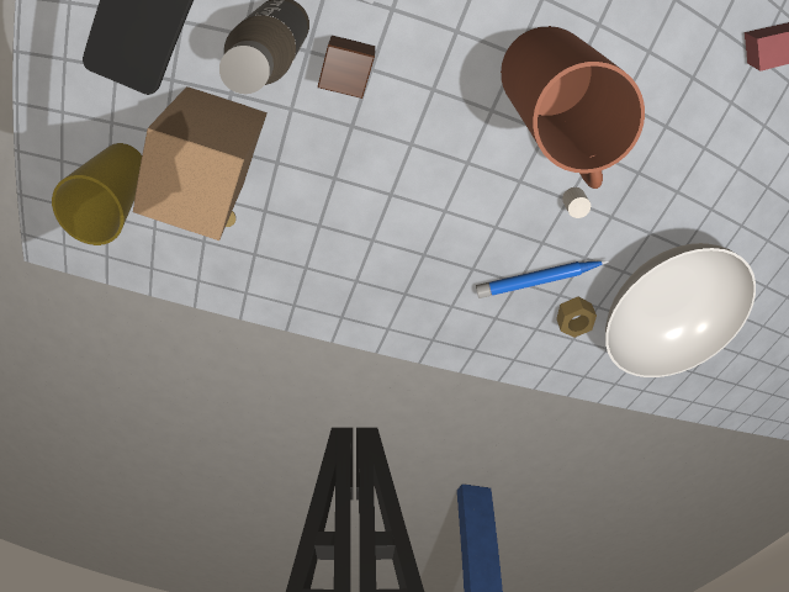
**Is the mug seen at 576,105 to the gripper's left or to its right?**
Right.

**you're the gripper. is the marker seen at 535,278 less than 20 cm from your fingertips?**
No.

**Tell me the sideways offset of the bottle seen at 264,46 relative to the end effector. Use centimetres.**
5.2 cm left.

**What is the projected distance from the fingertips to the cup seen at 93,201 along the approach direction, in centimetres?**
31.8 cm.

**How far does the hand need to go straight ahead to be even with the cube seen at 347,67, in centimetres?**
31.9 cm.

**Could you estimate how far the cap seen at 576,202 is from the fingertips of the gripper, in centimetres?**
40.5 cm.

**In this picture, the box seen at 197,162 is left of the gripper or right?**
Left.

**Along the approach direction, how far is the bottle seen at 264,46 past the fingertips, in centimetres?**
24.0 cm.

